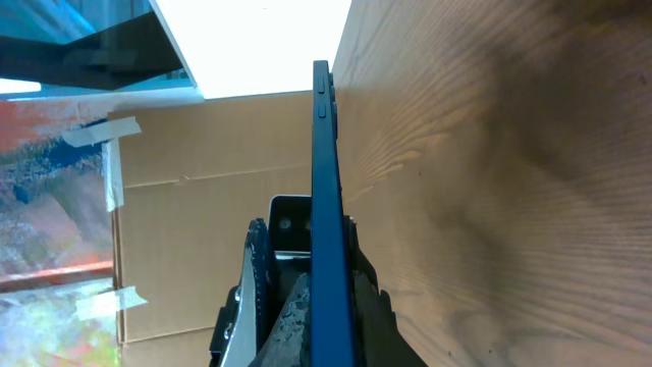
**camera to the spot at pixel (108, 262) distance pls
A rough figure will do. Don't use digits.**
eight hundred eight millimetres

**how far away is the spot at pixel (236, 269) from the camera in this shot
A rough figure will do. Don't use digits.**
eight hundred thirty-six millimetres

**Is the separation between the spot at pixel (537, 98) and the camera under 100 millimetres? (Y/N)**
N

